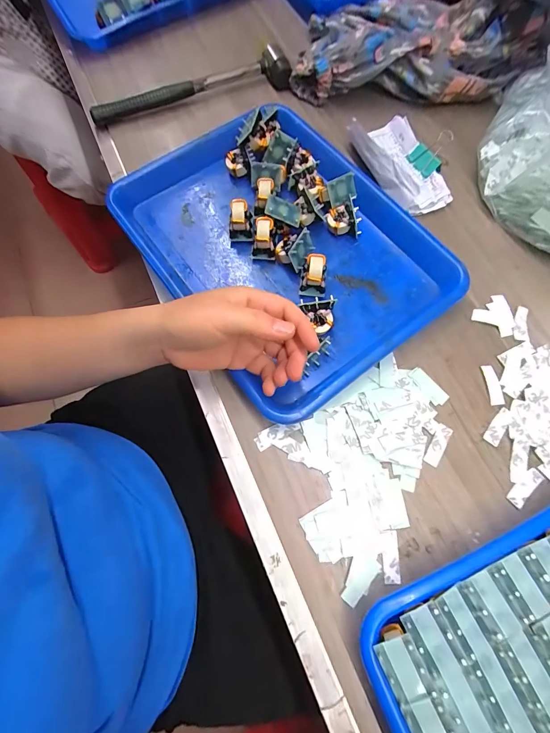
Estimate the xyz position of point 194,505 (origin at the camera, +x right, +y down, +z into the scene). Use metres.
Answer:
(-0.108, 0.187, 0.444)

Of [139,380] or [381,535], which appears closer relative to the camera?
[381,535]

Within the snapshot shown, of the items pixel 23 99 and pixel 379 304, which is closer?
pixel 379 304

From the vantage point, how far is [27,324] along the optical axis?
0.295 metres

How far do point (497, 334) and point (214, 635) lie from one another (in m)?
0.468

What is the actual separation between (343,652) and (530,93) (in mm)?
569

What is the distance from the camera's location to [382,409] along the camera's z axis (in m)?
0.301

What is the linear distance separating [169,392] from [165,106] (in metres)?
0.375

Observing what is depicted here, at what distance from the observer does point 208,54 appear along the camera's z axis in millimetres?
598

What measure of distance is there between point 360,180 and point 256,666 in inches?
22.11

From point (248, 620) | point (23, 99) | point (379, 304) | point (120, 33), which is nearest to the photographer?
point (379, 304)

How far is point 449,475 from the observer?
0.960ft

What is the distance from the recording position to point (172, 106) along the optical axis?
17.19 inches

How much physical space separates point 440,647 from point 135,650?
9.10 inches

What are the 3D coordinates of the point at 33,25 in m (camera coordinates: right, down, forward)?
(-0.501, -0.708, 0.687)

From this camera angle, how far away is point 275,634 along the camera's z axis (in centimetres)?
39.6

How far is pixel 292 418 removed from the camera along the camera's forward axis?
11.19 inches

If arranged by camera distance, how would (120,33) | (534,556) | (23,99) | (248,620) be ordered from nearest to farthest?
1. (534,556)
2. (248,620)
3. (120,33)
4. (23,99)

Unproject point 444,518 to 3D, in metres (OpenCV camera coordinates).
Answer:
(0.144, 0.128, 0.280)

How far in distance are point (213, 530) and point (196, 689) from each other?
0.519 feet

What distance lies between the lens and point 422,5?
0.445 meters

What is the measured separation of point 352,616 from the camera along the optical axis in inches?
10.11

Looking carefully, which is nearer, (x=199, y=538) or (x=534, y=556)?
(x=534, y=556)
